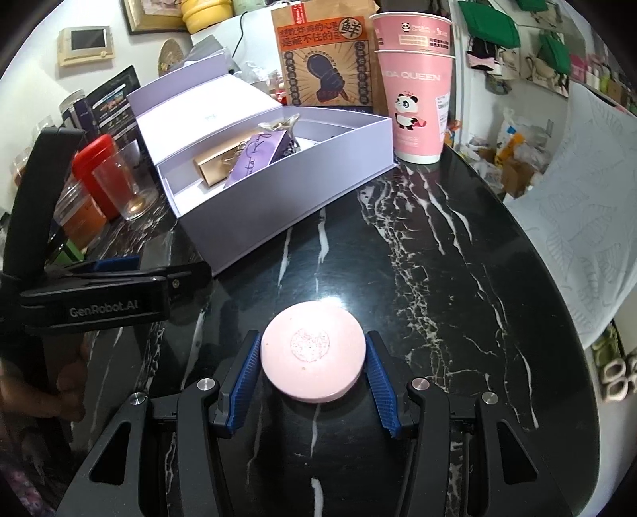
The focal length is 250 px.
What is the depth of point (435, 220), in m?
0.180
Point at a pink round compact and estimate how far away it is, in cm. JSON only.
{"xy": [312, 351], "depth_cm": 10.5}
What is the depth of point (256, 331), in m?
0.115
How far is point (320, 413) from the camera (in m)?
0.107
